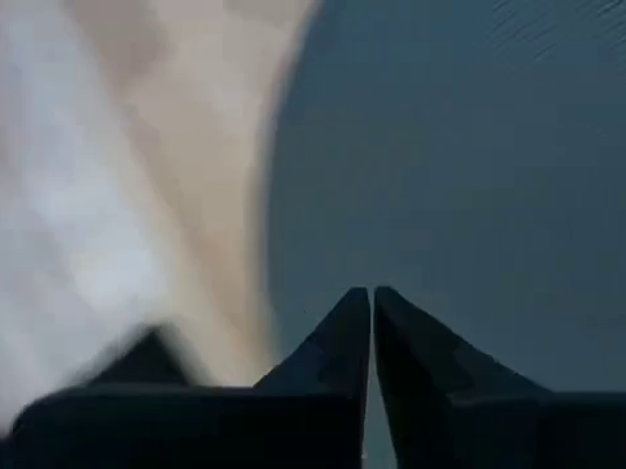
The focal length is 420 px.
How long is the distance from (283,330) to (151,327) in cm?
8.0

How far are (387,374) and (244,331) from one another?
0.447ft

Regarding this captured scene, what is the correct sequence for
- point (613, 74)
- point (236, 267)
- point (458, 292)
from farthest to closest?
point (236, 267) > point (458, 292) > point (613, 74)

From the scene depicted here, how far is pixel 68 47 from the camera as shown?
227 mm

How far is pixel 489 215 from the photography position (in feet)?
0.509

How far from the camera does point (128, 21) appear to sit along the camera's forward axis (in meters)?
0.209

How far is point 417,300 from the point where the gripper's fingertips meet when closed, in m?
0.068

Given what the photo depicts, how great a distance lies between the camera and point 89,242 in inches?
9.47

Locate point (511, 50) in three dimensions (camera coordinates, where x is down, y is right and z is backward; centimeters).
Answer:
(-6.5, 7.0, -14.5)

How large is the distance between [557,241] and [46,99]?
26.3 cm

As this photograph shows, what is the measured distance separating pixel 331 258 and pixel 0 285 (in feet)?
0.754

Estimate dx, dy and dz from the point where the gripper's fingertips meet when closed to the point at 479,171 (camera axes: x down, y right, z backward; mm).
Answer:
(-44, 47, -46)

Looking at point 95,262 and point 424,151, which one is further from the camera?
point 95,262

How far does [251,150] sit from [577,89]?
0.424 ft

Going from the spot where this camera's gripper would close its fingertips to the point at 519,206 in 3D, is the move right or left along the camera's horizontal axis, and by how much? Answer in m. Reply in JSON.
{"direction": "right", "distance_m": 0.061}

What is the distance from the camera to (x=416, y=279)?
16.9cm

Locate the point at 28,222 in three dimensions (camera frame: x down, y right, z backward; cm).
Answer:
(-0.7, -17.0, -25.8)

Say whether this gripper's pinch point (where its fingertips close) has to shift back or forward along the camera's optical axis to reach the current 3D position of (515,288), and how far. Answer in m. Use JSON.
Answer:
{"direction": "forward", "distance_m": 0.046}

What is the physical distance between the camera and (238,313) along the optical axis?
20.7cm

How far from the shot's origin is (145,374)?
0.236 meters

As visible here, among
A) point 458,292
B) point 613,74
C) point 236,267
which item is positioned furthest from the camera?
point 236,267

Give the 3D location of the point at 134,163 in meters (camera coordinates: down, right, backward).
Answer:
(-0.036, -0.091, -0.220)

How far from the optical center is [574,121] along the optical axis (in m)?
0.140

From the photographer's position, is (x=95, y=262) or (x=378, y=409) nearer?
(x=378, y=409)

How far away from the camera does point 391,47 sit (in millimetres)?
162

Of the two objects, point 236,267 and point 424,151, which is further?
point 236,267

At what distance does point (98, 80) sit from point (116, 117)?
0.072 feet
